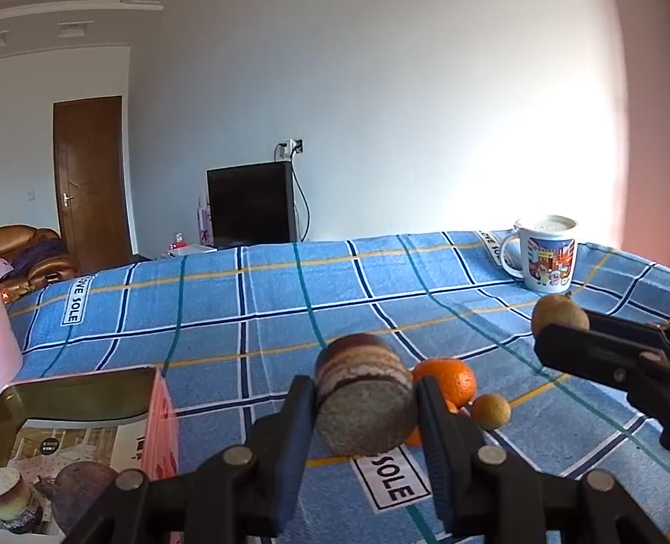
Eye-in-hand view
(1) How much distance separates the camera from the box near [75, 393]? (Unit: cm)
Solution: 22 centimeters
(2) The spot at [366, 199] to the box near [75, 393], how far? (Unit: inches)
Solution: 58 inches
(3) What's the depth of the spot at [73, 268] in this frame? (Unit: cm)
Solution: 267 centimeters
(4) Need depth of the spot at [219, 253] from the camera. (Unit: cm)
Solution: 49 centimeters
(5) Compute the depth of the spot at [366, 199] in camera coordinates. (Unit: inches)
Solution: 63 inches
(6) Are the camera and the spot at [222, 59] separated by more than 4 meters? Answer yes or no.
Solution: no
